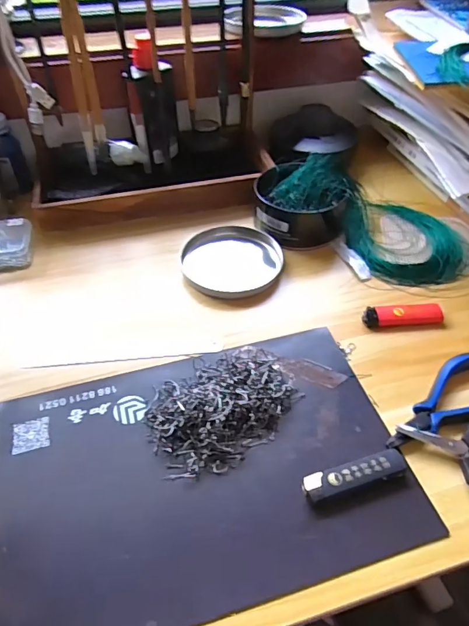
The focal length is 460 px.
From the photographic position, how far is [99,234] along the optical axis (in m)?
0.56

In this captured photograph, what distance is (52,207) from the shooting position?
530 millimetres

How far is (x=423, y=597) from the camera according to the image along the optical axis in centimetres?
98.9

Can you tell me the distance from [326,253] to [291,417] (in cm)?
21.9

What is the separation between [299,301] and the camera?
18.55 inches

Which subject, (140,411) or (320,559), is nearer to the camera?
(320,559)

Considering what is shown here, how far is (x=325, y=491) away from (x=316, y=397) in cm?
8.5

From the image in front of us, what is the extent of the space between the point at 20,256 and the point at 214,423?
0.32 metres

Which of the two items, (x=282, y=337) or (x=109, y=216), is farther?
(x=109, y=216)

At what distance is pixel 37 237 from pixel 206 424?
331 mm

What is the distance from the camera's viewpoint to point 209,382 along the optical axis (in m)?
0.38

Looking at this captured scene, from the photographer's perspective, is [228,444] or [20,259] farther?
[20,259]

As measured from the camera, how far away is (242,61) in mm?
549

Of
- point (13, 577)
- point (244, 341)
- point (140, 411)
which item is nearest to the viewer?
point (13, 577)

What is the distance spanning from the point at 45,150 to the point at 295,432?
0.48 metres

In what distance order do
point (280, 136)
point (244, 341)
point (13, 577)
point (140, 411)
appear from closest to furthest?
point (13, 577) < point (140, 411) < point (244, 341) < point (280, 136)

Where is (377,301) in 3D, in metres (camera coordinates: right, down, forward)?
(0.147, -0.012, 0.468)

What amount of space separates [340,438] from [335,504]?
54 millimetres

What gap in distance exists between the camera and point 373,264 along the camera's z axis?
0.51 meters

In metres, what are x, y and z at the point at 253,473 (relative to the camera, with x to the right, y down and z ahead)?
(0.014, 0.121, 0.344)

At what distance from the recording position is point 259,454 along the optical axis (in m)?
0.35

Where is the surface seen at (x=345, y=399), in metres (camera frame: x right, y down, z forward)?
(0.094, 0.074, 0.388)

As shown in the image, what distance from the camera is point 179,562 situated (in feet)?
0.99
